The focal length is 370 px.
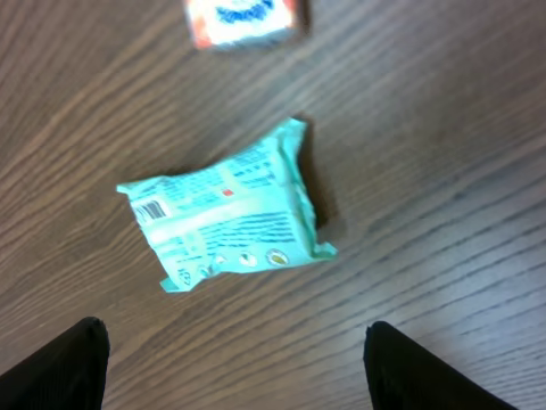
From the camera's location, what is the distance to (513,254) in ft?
0.64

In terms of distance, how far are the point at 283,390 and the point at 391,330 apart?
0.687 feet

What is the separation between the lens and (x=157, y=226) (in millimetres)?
221

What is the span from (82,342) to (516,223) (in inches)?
7.81

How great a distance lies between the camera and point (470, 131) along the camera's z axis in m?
0.18

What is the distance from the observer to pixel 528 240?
0.630ft

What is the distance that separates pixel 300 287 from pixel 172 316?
0.340ft

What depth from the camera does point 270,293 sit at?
24.1 cm

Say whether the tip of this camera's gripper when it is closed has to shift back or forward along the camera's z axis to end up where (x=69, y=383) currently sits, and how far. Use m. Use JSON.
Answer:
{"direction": "back", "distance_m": 0.022}

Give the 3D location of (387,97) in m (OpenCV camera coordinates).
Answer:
(0.056, -0.053, 0.185)

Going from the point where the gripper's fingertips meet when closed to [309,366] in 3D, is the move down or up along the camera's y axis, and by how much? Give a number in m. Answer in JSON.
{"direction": "down", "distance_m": 0.075}

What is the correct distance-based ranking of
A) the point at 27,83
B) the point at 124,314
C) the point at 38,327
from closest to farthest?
the point at 27,83 < the point at 124,314 < the point at 38,327

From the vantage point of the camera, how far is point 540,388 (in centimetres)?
21.7

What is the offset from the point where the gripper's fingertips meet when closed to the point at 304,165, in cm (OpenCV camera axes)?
(2.4, -5.6, 11.2)

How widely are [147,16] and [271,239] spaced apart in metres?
0.14

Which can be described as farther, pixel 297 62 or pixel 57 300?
pixel 57 300

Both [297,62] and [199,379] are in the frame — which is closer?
[297,62]

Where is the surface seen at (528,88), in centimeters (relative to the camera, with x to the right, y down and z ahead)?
(11.2, -5.1, 17.0)

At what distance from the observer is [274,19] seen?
0.524 ft

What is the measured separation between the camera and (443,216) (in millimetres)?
198

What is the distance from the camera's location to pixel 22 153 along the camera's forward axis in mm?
253

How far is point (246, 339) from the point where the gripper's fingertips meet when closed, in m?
0.18

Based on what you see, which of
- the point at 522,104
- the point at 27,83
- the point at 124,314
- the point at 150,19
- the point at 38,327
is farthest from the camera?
the point at 38,327

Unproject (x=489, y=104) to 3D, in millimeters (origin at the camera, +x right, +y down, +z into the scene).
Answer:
(99, -46, 176)

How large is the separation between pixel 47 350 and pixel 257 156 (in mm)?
126

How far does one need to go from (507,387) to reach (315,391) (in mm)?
114

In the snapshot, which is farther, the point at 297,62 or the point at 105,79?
the point at 105,79
